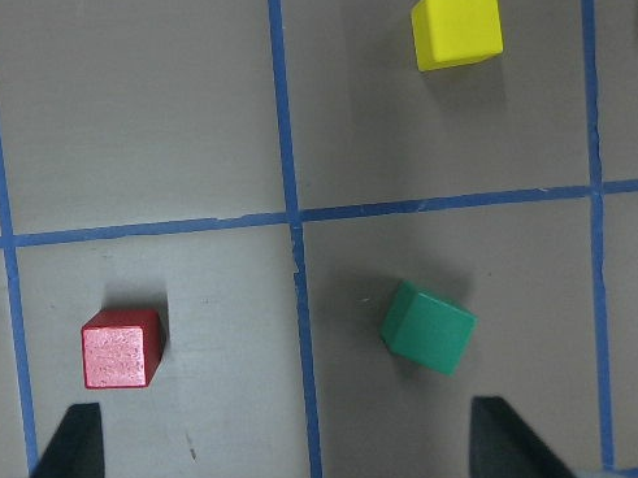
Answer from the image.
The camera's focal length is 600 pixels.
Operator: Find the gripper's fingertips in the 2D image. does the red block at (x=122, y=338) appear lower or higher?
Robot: higher
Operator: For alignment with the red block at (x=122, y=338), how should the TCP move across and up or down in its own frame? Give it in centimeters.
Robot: 9.9 centimeters to the left and 8.2 centimeters down
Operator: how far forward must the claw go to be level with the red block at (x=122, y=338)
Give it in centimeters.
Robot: approx. 28.5 centimeters
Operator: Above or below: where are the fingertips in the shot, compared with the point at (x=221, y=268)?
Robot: below
